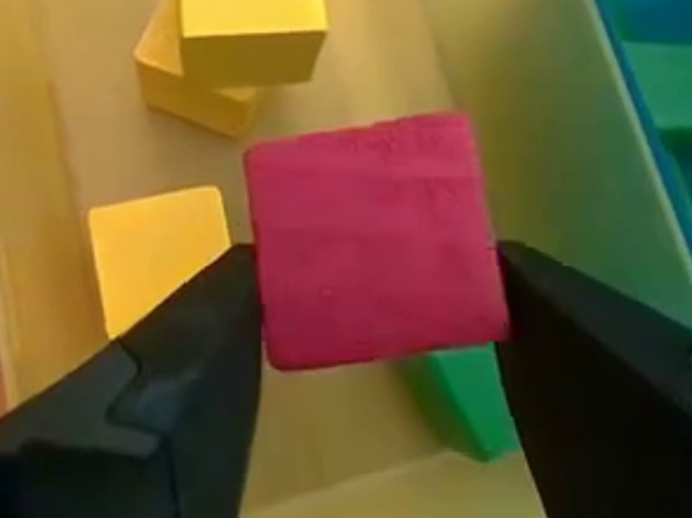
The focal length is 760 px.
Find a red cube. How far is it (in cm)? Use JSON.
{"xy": [380, 281], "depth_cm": 9.1}
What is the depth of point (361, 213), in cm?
9.3
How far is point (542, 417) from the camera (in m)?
0.088
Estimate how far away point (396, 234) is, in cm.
9.3
